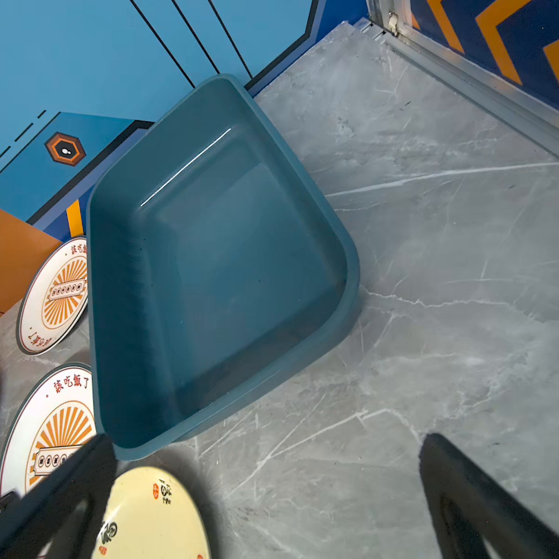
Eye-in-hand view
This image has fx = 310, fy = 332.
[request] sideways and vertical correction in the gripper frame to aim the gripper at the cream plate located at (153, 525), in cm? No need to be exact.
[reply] Left 10 centimetres, down 23 centimetres
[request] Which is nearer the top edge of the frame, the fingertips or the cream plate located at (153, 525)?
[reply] The fingertips
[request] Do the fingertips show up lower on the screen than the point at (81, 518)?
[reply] No
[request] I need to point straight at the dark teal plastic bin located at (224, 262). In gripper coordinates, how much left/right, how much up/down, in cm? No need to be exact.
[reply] Left 4 centimetres, down 6 centimetres
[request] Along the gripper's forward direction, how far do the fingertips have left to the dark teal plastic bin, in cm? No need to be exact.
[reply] 25 centimetres
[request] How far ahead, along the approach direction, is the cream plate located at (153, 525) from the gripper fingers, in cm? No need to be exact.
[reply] 9 centimetres
